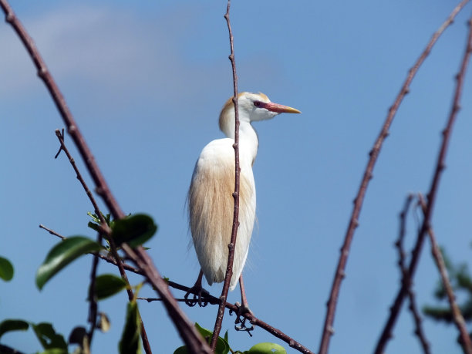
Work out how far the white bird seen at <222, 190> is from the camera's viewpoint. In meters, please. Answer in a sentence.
The white bird seen at <222, 190> has a depth from the camera of 1.838 m.
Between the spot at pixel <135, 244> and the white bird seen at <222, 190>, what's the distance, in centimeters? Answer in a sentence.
Measured point to point, the spot at pixel <135, 244> and the white bird seen at <222, 190> are 99.1 cm apart.
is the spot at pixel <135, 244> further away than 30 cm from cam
Yes
